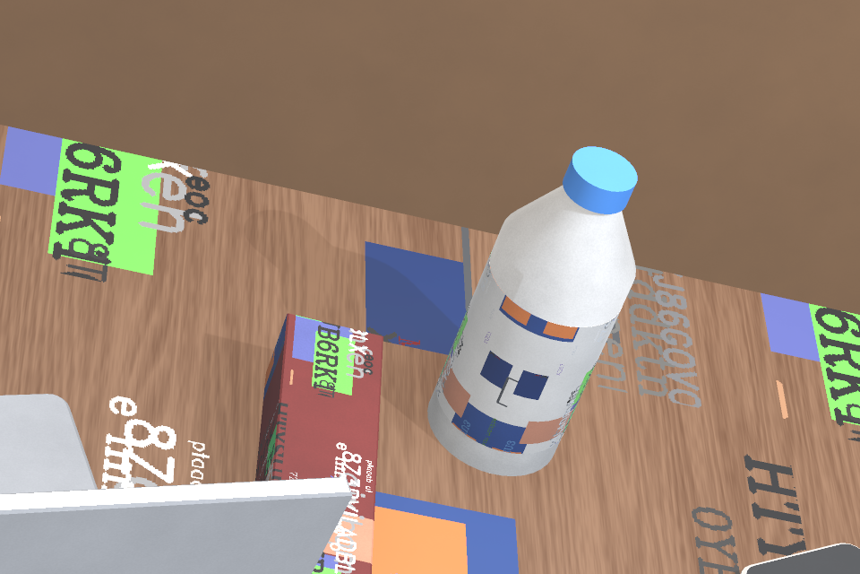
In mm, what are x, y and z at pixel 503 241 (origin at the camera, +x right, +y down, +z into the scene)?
(33, -20, 1197)

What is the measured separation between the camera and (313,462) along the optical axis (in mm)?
1160

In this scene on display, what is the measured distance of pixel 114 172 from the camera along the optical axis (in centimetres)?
133.3

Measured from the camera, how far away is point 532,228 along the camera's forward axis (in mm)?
1188

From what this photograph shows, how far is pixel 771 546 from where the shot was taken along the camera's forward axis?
1272 millimetres

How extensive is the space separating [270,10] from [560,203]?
24.1 centimetres

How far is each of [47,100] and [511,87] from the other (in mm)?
238

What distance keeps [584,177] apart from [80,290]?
0.828ft

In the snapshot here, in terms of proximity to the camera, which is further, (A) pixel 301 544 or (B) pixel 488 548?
(B) pixel 488 548

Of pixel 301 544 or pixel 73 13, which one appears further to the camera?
pixel 73 13

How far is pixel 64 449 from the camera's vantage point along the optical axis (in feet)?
3.818

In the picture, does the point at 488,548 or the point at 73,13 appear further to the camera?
the point at 73,13

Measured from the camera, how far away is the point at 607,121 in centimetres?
140.4

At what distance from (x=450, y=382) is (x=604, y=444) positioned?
9.3cm

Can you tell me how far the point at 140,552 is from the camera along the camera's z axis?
35.73 inches

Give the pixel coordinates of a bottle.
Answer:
[538, 320]

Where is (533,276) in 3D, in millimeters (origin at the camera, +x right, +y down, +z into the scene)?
(45, -4, 1184)

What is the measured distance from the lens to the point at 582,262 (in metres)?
1.181
